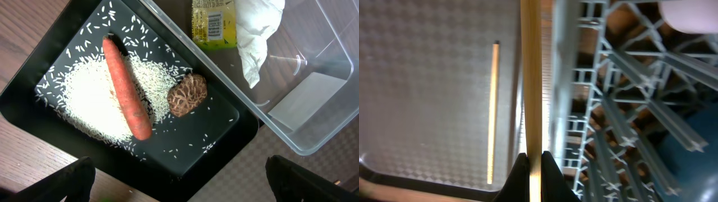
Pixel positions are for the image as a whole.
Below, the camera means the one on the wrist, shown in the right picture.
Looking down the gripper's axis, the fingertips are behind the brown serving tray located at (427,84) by 15.7 centimeters.
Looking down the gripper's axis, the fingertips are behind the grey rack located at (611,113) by 8.7 centimeters.
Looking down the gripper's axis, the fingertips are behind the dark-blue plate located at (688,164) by 5.7 centimeters.
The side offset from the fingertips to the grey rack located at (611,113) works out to 7.4 centimeters right.
